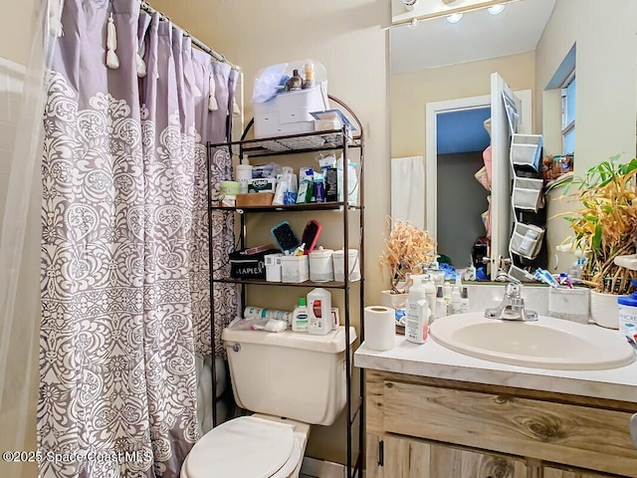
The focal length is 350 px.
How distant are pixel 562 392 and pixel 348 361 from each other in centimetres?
67

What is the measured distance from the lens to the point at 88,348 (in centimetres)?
101

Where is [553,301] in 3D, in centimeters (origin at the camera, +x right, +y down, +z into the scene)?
(81, 21, 120)

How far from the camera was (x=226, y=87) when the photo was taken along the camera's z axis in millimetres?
1532

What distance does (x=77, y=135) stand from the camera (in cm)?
97

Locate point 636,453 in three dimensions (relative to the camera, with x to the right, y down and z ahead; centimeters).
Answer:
(70, 48, 78)

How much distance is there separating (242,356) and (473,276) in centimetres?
98

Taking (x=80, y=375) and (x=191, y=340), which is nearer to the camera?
(x=80, y=375)

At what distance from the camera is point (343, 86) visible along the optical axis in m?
1.48

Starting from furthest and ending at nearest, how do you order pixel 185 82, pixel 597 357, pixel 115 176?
pixel 185 82
pixel 115 176
pixel 597 357

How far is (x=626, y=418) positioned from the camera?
2.56 ft

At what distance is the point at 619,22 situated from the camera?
1173 mm

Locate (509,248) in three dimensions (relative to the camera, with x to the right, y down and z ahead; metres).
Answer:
(0.73, 0.04, 1.33)

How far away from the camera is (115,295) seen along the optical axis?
110 cm

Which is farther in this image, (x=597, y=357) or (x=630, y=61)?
(x=630, y=61)

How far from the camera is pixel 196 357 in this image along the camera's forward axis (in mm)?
1462

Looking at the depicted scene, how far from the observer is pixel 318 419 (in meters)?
1.35

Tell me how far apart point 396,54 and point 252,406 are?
155 cm

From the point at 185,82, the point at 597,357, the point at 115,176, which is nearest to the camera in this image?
the point at 597,357

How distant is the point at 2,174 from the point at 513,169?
178cm

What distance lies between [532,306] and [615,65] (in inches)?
33.9

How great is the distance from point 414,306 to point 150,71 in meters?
1.15

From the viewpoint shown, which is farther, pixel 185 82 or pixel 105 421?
pixel 185 82
